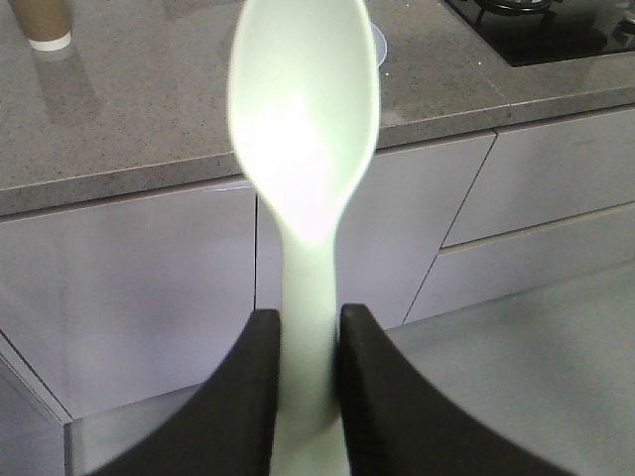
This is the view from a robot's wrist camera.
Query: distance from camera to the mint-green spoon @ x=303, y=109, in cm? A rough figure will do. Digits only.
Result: 12
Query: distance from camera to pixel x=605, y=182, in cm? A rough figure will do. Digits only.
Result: 106
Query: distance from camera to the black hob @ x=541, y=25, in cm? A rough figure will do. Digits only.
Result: 91
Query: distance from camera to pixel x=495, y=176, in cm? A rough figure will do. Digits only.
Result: 89
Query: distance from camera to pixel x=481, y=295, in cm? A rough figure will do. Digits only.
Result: 134
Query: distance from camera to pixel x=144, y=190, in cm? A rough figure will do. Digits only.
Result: 64
